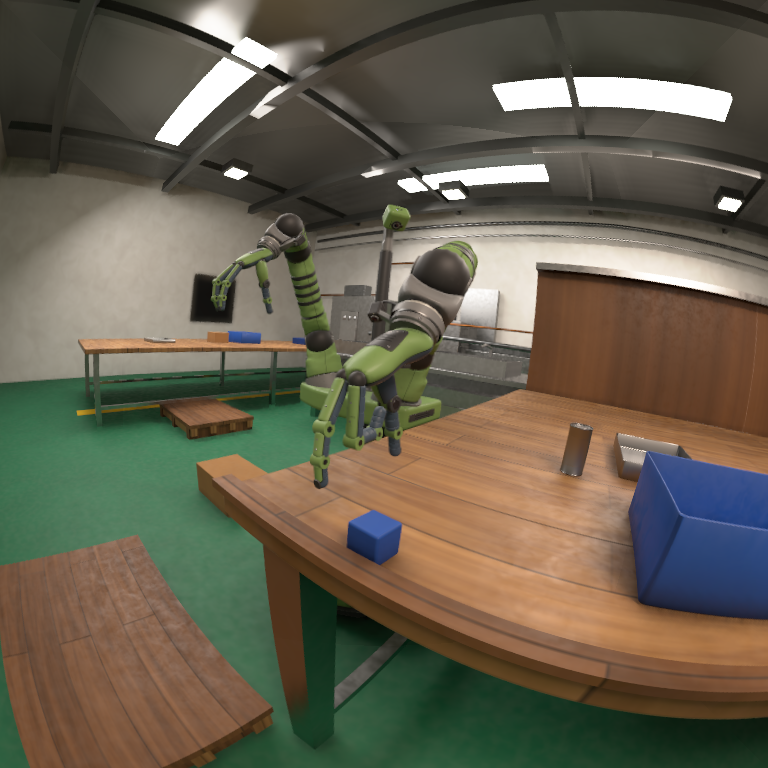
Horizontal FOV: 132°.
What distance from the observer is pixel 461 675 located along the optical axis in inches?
35.24

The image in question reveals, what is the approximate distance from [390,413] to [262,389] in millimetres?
6003

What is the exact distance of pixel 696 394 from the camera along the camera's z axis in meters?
1.562

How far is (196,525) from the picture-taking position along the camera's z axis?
1.653 metres

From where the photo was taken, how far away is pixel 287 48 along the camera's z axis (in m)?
2.256

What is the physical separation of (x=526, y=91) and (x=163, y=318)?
780.2 cm

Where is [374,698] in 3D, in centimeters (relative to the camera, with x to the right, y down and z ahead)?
(-3.3, 108.4, 78.6)

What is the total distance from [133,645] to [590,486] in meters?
1.443

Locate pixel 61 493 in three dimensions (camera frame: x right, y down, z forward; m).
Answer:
(-2.246, 0.763, 1.451)

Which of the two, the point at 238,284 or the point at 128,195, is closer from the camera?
the point at 128,195

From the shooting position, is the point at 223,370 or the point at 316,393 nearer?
the point at 316,393

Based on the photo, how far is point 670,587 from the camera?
0.237m

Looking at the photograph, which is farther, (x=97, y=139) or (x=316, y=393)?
(x=97, y=139)

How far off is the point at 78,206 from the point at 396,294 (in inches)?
303.88

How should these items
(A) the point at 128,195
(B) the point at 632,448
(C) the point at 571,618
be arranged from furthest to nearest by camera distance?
(A) the point at 128,195 > (B) the point at 632,448 > (C) the point at 571,618

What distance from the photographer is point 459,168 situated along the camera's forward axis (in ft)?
16.682

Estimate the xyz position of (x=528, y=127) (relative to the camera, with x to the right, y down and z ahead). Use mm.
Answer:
(2033, -3608, 3401)

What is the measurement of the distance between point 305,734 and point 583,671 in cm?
92.2

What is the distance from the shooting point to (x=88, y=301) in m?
4.732

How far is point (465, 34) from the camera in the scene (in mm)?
1946

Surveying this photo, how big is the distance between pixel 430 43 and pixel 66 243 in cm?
705.0

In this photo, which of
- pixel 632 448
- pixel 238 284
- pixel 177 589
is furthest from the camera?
pixel 238 284

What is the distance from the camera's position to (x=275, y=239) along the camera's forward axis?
73.6cm
